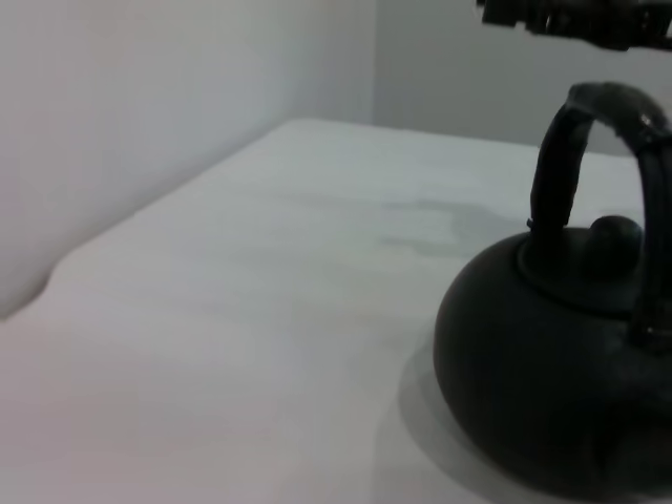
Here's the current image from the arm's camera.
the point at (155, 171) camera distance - 21.0 inches
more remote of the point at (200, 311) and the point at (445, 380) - the point at (200, 311)
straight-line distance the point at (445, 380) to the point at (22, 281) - 11.8 inches
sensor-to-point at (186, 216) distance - 20.2 inches
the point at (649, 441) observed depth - 8.7 inches
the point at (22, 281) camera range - 17.1 inches
